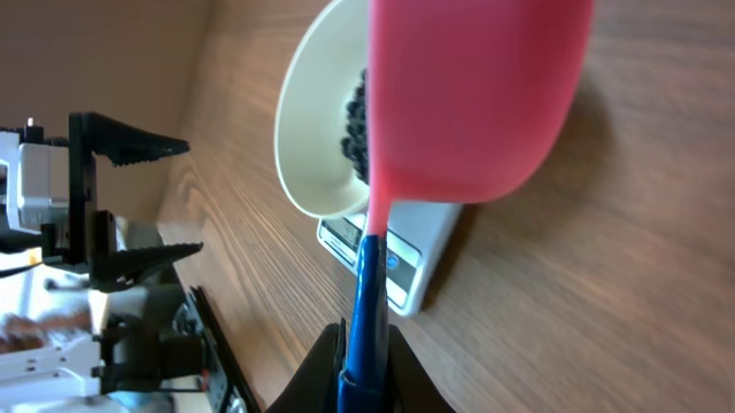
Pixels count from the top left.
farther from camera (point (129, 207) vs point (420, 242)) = Point (129, 207)
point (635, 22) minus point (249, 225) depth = -35 cm
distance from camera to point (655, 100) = 21 cm
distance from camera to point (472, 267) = 28 cm
